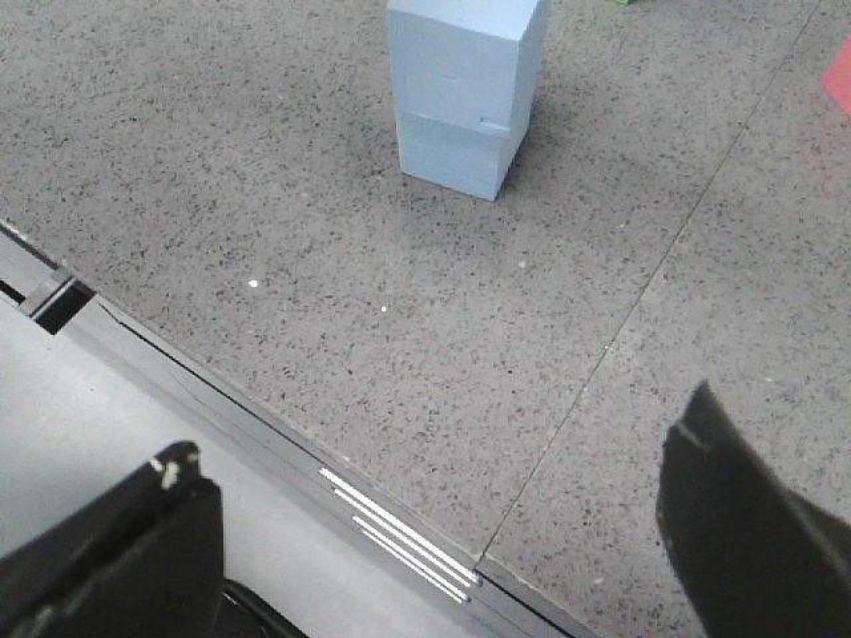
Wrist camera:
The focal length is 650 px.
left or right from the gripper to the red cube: right
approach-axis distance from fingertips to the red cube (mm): 331
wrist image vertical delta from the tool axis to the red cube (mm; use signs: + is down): -58
